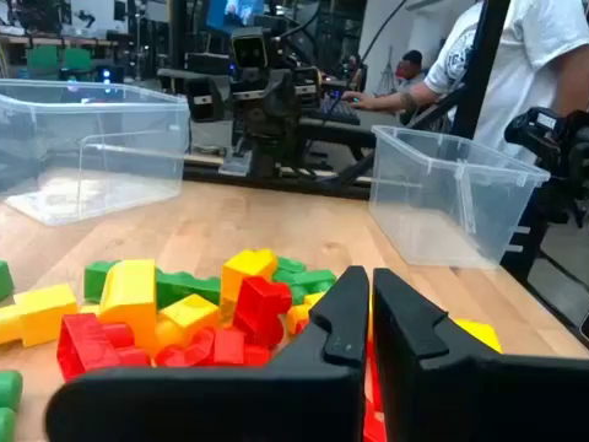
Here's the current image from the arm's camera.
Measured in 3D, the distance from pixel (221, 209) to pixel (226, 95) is 7.1 inches.
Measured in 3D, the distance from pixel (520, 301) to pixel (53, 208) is 23.8 inches.
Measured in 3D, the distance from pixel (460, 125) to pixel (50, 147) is 26.7 inches.
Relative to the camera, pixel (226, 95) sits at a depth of 22.3 inches.
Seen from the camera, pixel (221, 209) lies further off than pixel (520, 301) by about 6.3 inches.
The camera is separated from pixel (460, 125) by 29.9 inches.
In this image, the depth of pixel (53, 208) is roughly 20.3 inches.
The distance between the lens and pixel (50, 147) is 19.0 inches.
